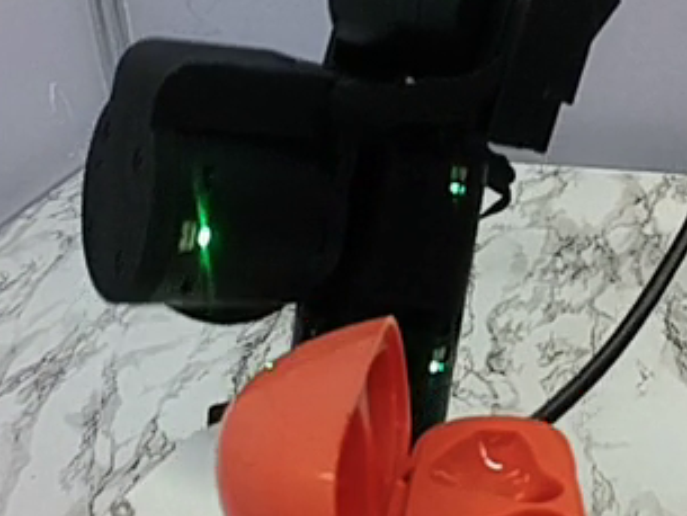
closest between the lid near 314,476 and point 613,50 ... lid near 314,476
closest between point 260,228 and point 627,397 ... point 260,228
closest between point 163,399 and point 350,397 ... point 350,397
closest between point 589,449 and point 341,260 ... point 341,260
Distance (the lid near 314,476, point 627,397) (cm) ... 40.4
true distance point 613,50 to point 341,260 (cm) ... 56.7
